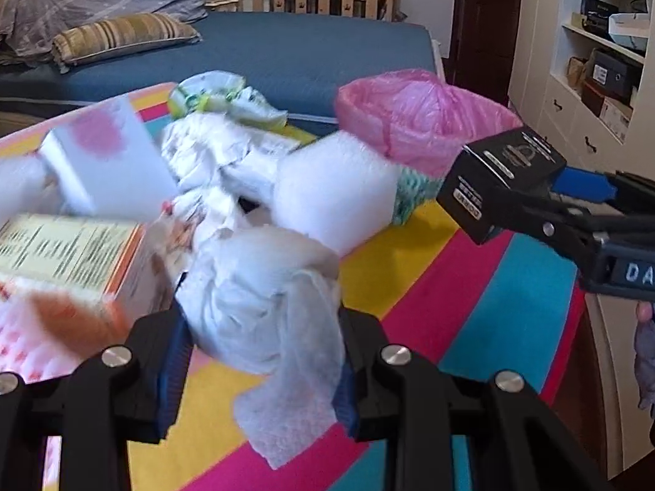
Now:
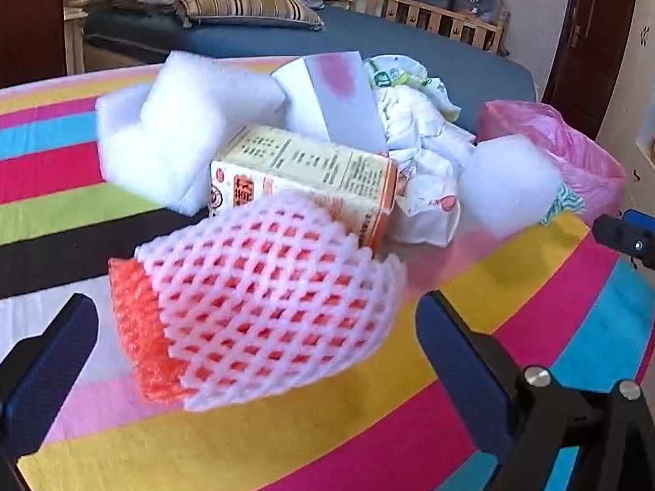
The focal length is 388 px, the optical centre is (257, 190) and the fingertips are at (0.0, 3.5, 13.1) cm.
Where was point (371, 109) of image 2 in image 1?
[150, 155]
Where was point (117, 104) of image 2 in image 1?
out of view
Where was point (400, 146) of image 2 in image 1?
[192, 186]
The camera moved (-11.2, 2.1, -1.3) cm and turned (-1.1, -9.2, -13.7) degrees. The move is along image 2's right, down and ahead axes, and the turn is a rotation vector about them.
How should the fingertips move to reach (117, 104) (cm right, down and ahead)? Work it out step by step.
In image 1: out of view, so can't triangulate
Depth ≈ 23.9 cm
Right of the camera ≈ -9.2 cm
Down from the camera ≈ -5.7 cm
From the fingertips = (right, down, depth) − fingertips = (-9.2, -5.7, 23.9) − (0.0, 3.5, 13.1) = (-9.2, -9.2, 10.8) cm
Between the fingers? no
